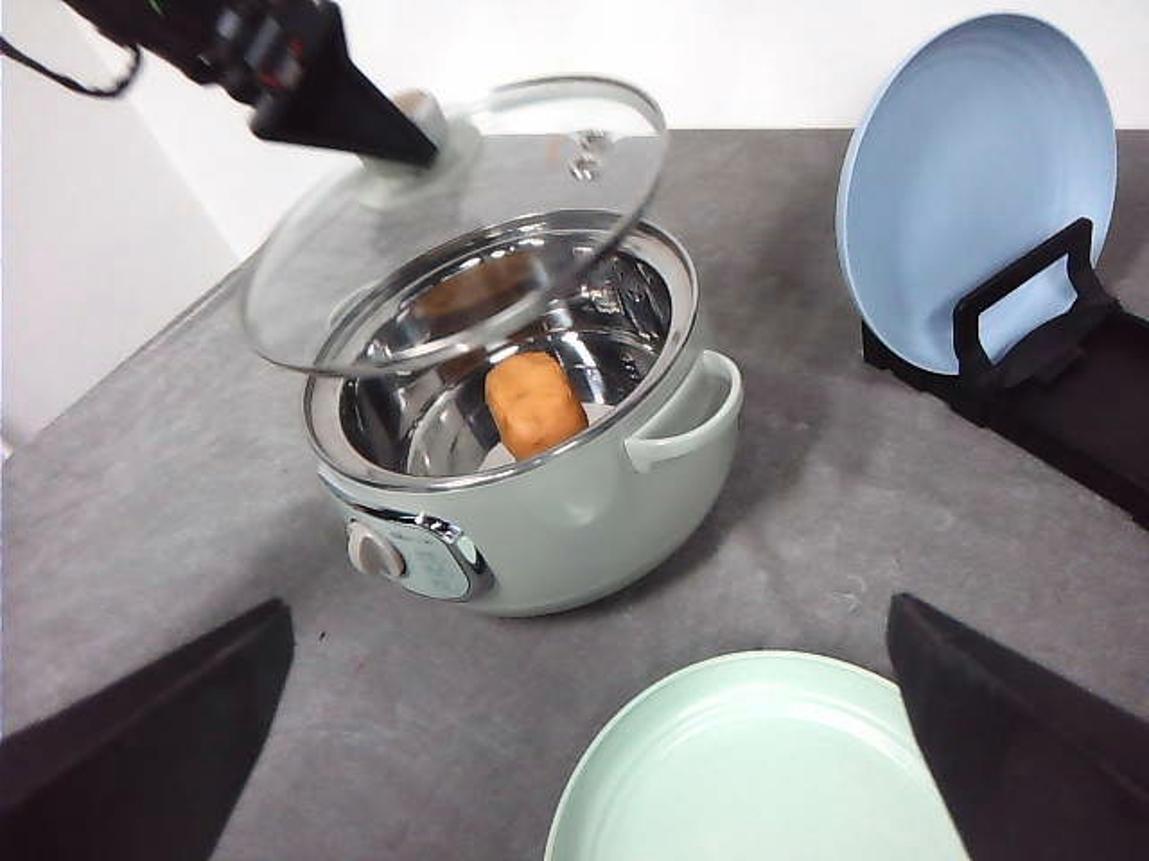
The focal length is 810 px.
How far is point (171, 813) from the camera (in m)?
0.084
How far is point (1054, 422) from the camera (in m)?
0.464
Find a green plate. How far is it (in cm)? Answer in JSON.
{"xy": [756, 754], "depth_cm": 38.8}
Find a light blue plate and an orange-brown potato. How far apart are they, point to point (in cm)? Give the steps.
Light blue plate: at (982, 147), depth ≈ 48.6 cm
Orange-brown potato: at (532, 402), depth ≈ 47.1 cm
Gap in the image plane ≈ 30.8 cm
Depth gap = 48.6 − 47.1 = 1.5 cm
Total distance = √(gap in the image plane² + depth gap²) = √(30.8² + 1.5²) = 30.8 cm
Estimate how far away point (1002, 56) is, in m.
0.463
